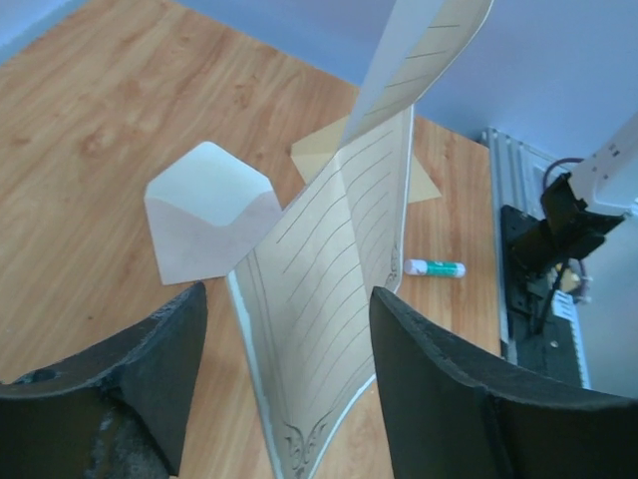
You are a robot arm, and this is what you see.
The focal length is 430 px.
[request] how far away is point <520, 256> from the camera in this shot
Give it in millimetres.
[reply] ~633 mm
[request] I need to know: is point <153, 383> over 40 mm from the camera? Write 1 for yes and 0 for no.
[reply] 1
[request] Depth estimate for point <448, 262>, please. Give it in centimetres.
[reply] ~57.0 cm
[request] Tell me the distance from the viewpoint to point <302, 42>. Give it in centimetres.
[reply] ~80.1 cm
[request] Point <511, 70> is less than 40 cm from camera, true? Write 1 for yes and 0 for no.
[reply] 0
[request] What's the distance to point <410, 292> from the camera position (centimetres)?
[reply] ~54.5 cm
